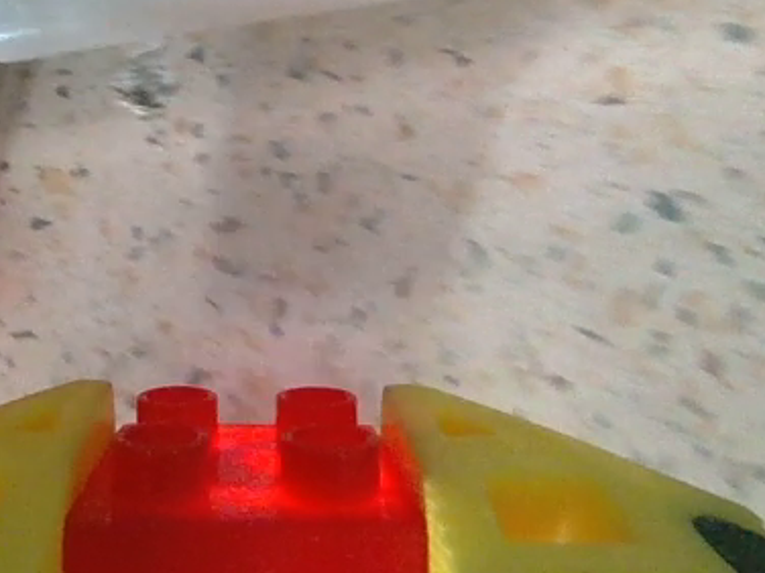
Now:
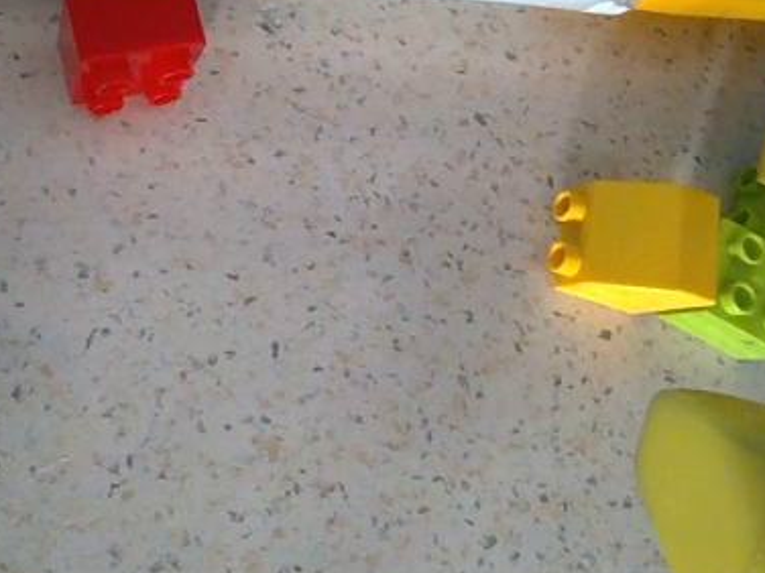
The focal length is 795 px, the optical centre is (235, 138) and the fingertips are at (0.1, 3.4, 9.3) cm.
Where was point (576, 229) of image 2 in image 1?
out of view
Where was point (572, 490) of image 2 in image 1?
out of view
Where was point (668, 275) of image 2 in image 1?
out of view
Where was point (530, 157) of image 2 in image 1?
out of view
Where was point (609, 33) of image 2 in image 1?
out of view
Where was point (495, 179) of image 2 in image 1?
[712, 346]
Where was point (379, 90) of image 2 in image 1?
[413, 188]
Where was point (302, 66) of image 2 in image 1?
[230, 168]
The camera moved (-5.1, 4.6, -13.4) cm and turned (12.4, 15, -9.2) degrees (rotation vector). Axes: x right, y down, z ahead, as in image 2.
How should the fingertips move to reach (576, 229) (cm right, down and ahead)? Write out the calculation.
In image 1: out of view, so can't triangulate
Depth by eye ≈ 23.5 cm
Right of the camera = (x − centre x) × depth / focal length = (576 − 235) × 23.5 / 795 = 10.1 cm
Down from the camera = (y − centre y) × depth / focal length = (229 − 138) × 23.5 / 795 = 2.7 cm
Offset = (right, down, depth) − fingertips = (10.1, 2.7, 23.5) − (0.1, 3.4, 9.3) = (10.0, -0.7, 14.2) cm
Would the fingertips close on that exact spot? no
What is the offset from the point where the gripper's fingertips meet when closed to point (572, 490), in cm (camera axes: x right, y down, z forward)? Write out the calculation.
In image 1: out of view, so can't triangulate
Depth by eye ≈ 21.9 cm
Right of the camera ≈ 9.4 cm
Down from the camera ≈ 9.8 cm
Offset = (right, down, depth) − fingertips = (9.4, 9.8, 21.9) − (0.1, 3.4, 9.3) = (9.3, 6.4, 12.6) cm
Would the fingertips close on that exact spot? no
